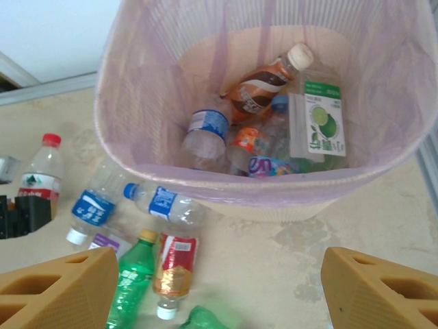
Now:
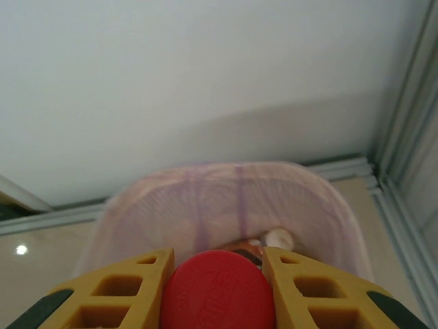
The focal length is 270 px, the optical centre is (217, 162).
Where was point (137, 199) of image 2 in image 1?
out of view
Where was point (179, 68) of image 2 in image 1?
out of view
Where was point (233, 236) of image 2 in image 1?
[250, 64]
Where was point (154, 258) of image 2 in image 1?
on the gripper
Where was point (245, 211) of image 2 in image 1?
[270, 20]
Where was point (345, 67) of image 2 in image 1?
out of view
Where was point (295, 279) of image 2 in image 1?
on the gripper
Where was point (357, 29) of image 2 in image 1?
out of view
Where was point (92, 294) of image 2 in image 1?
on the gripper
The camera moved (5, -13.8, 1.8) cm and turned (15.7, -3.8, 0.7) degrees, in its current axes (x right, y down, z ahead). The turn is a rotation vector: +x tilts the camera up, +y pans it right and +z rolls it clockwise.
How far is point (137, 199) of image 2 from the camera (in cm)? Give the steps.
Match in image 1: out of view, so can't triangulate
Estimated depth ≈ 29.2 cm
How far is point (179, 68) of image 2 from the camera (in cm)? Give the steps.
Match in image 1: out of view, so can't triangulate
Estimated depth ≈ 45.1 cm
